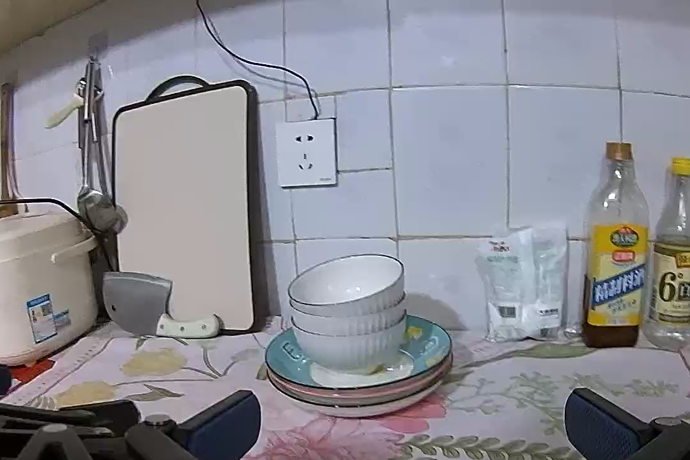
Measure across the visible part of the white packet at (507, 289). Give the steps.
Actual size ≈ 13.2 cm
Opposite edges: (502, 237), (512, 339)
Size in the image = sqrt((512 - 502)^2 + (339 - 237)^2) = 102 px
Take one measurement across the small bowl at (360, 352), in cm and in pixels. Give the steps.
Actual size ≈ 9.7 cm
Opposite edges: (304, 351), (401, 343)
Size in the image = sqrt((401 - 304)^2 + (351 - 343)^2) = 97 px
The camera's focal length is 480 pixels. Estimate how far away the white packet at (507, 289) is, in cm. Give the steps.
Distance = focal length * actual size / size in the image = 480 * 13.2 / 102 = 62.1 cm
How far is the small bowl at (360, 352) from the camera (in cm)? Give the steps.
Distance = focal length * actual size / size in the image = 480 * 9.7 / 97 = 48.0 cm
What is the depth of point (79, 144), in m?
0.641
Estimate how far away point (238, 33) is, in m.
0.586
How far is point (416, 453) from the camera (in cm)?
39.4
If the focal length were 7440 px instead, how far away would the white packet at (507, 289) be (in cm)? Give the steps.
Distance = focal length * actual size / size in the image = 7440 * 13.2 / 102 = 962.8 cm
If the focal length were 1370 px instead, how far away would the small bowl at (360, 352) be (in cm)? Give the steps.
Distance = focal length * actual size / size in the image = 1370 * 9.7 / 97 = 137.0 cm
